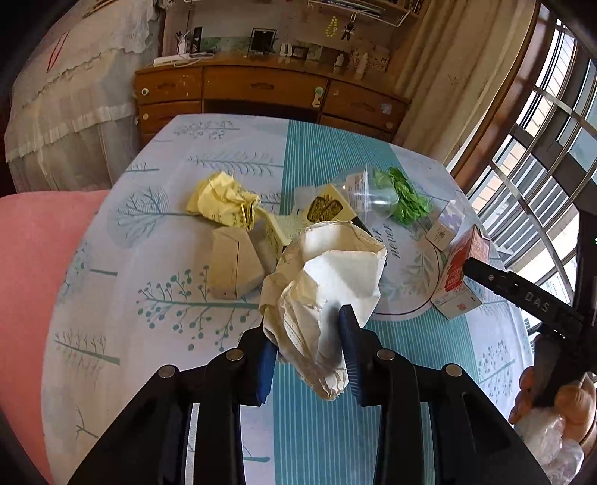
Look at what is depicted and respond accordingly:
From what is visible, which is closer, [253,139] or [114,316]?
[114,316]

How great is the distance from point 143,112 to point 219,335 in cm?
111.6

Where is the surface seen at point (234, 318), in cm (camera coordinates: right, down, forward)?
(-6.0, 5.1, 17.6)

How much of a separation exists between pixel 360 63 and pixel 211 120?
3.263 feet

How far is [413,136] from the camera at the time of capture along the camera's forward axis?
0.72m

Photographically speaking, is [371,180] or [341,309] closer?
[341,309]

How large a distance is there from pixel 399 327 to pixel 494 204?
2.535ft

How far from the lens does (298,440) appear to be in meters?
0.13

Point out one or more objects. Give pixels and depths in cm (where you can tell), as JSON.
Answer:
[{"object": "tan box", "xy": [231, 269], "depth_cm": 17.7}, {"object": "counter", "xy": [111, 298]}, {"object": "yellow paper ball", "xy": [223, 201], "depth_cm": 19.7}]

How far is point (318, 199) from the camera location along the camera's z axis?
0.739 ft

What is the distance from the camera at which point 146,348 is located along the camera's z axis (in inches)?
5.52

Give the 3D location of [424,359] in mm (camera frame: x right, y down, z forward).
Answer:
(115, 102, 188)

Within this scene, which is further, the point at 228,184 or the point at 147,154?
the point at 147,154

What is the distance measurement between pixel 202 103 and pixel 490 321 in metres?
1.11

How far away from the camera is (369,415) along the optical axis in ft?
0.49

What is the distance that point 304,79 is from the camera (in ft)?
2.22

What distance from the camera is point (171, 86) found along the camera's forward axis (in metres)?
0.62

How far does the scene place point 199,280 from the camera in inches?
7.38
